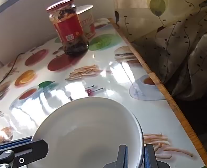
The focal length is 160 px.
nearer the camera, the bowl seen at (86, 139) or the curtain seen at (187, 7) = bowl
nearer item, pixel (57, 149) vs pixel (44, 57) = pixel (57, 149)
pixel (11, 149) observed depth (m) = 0.113
distance camera to pixel (60, 156) (m) = 0.155
range to pixel (59, 163) (m) = 0.150
relative depth pixel (145, 120) wrt pixel (134, 116) (m) = 0.063
the bowl seen at (86, 139)–the curtain seen at (187, 7) distance (m) = 0.403
